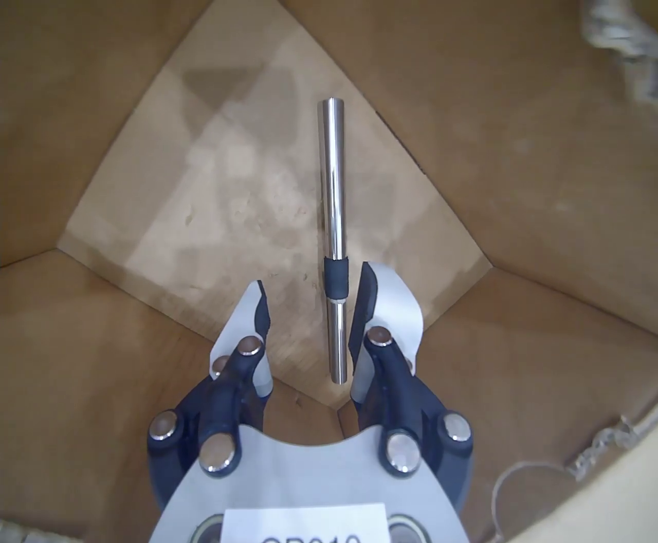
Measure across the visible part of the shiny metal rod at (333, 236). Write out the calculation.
Real span ≈ 22.8 cm
Edge pixels: (330, 97), (338, 383)
Span in the image = √((338 − 330)² + (383 − 97)²) = 286 px
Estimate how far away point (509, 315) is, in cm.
20.4
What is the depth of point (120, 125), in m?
0.15
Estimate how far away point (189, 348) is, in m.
0.20
